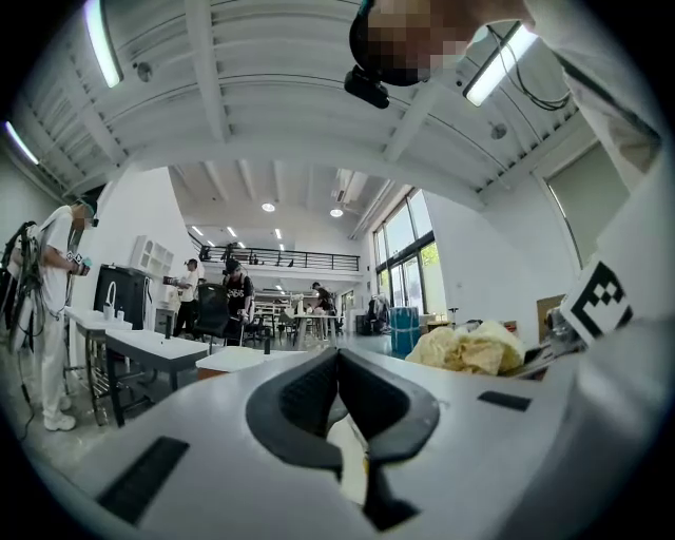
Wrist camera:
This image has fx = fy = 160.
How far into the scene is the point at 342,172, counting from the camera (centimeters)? 506.1 cm
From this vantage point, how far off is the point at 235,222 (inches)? 257.7 in
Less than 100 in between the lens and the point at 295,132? yep
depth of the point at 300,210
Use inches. 283.6 in
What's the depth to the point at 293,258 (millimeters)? 6983 mm
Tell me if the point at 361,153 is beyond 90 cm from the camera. yep
